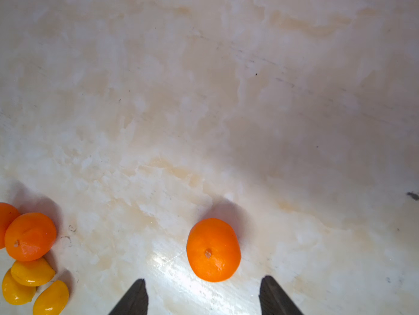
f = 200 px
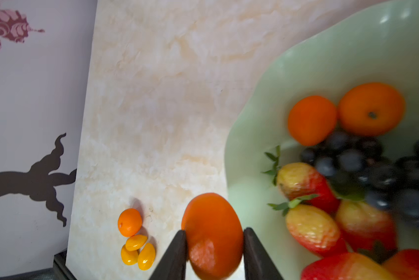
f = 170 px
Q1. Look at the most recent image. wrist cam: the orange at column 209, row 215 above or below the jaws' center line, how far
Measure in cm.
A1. up: 1.4 centimeters

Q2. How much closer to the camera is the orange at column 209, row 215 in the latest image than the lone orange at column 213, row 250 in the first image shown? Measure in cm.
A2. 5.7 centimeters

